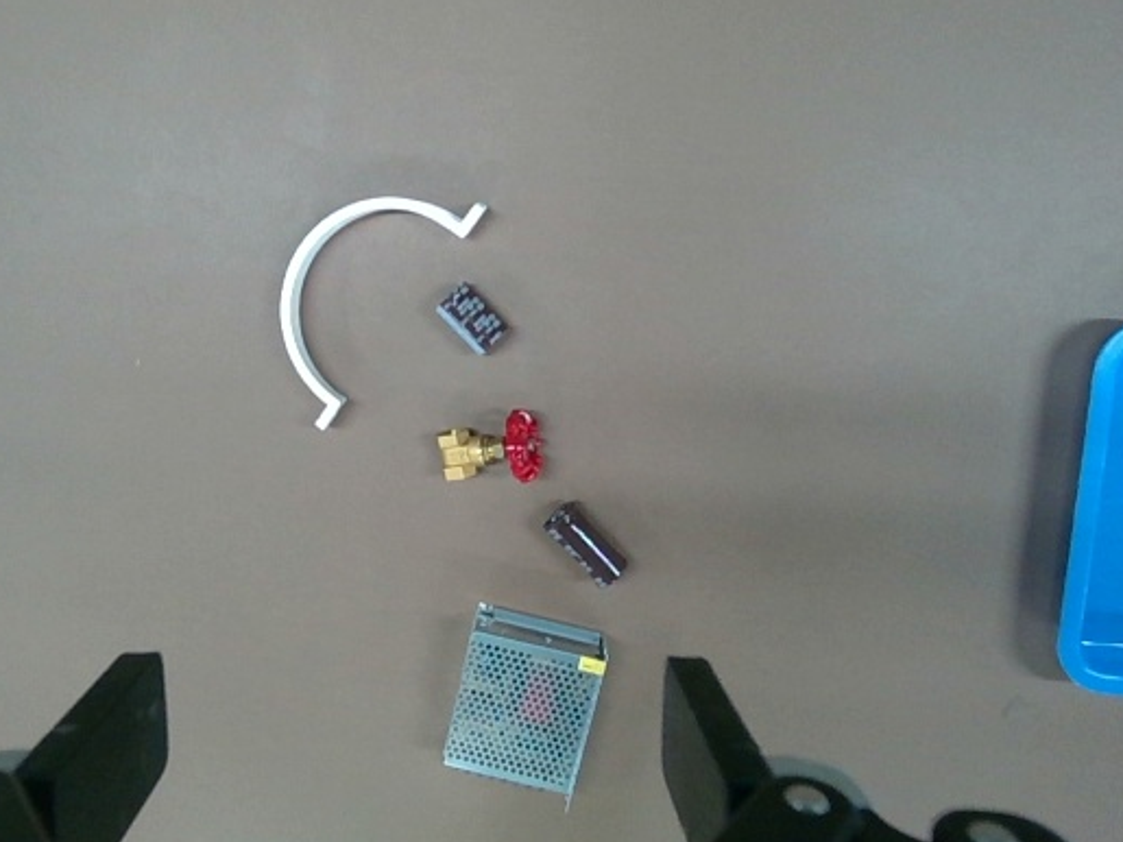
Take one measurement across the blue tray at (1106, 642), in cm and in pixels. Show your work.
Actual size ≈ 24.6 cm
Edges: (1107, 343), (1107, 692)
Size in the image = 692 - 343 = 349 px
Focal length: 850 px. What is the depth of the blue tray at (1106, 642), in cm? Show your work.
Distance = focal length × actual size / size in the image = 850 × 24.6 / 349 = 59.9 cm
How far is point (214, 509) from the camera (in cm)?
65.9
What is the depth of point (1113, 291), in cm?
58.3
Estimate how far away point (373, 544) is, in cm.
65.1
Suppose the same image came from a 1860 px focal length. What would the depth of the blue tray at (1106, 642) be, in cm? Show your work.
Distance = focal length × actual size / size in the image = 1860 × 24.6 / 349 = 131.1 cm
